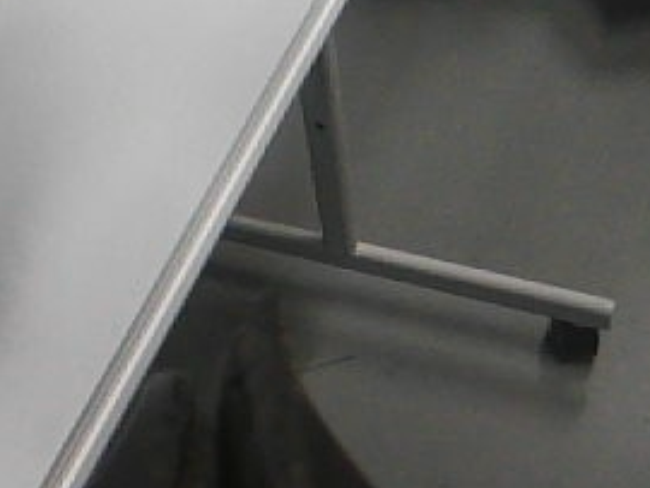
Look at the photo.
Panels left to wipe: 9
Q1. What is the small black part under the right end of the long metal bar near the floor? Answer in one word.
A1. Wheel

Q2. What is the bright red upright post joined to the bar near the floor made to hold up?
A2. The upright post isn't bright red; it is grey, and it seems to support the pale panel on the left.

Q3. Would you say the spot at (453, 467) or the spot at (145, 73) is farther from the camera?
A3. The spot at (453, 467)

Q4. Are the camera and the wheeled stand leg near (420, 272) separated by more than 3 meters? True or false?
A4. False

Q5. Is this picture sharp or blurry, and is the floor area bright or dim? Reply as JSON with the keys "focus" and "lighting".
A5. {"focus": "blurry", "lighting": "dim"}

Q6. Between the spot at (408, 246) and the spot at (111, 195), which is nearer the lens?
A6. The spot at (111, 195)

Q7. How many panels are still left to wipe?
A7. 9 panels

